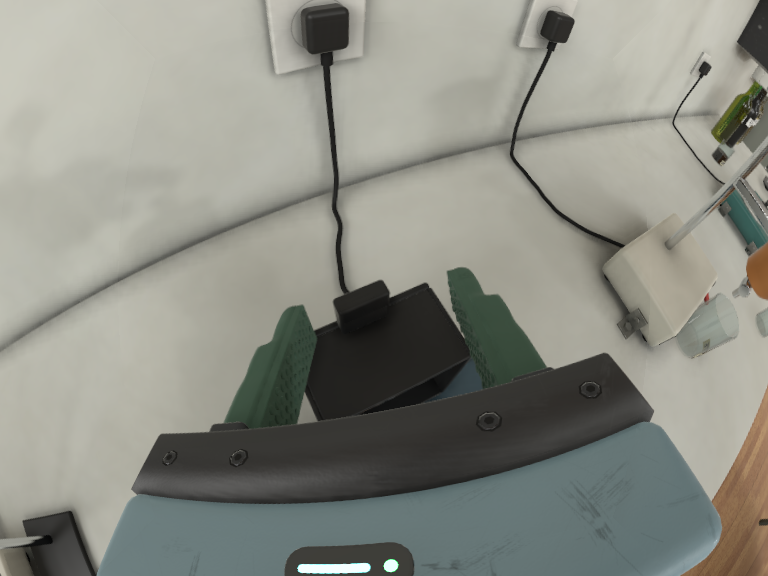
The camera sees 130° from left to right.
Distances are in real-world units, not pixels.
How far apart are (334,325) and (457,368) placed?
0.080 metres

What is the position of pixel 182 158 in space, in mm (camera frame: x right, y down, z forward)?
(-195, -125, 272)

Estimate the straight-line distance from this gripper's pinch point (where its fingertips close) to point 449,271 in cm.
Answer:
3.5

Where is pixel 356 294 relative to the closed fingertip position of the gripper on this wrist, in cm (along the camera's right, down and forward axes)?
(-1.1, -0.5, 1.2)

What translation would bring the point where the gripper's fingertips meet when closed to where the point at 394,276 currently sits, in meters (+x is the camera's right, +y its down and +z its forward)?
(0.014, -0.021, 0.214)

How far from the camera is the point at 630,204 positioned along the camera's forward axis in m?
0.463

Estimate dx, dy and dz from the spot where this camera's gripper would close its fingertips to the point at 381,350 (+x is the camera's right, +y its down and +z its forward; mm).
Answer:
(1, 25, 25)

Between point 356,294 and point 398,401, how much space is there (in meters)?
0.117

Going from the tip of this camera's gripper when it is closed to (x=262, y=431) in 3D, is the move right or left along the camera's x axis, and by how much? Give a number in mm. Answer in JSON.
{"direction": "left", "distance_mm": 24}

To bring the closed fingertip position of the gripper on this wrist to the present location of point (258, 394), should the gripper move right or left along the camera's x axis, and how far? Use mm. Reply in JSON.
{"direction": "left", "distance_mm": 37}

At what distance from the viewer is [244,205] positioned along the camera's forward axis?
0.370 metres

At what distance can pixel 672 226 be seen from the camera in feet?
1.215

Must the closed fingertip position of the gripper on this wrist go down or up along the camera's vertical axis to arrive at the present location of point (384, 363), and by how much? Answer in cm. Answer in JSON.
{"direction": "down", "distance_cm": 3.1}

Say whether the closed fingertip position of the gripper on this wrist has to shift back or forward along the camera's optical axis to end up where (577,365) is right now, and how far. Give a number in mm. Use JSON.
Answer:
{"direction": "back", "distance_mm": 92}

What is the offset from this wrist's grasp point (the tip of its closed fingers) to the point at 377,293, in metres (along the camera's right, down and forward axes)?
(-0.001, -0.006, 0.012)

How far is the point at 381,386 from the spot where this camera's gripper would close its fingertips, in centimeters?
4.4

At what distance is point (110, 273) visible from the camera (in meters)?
0.328

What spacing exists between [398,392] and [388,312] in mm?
46

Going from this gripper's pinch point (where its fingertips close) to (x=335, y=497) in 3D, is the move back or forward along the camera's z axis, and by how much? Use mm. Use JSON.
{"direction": "back", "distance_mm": 104}

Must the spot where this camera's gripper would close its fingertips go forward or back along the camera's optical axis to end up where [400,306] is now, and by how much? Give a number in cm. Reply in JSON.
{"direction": "forward", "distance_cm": 3.9}
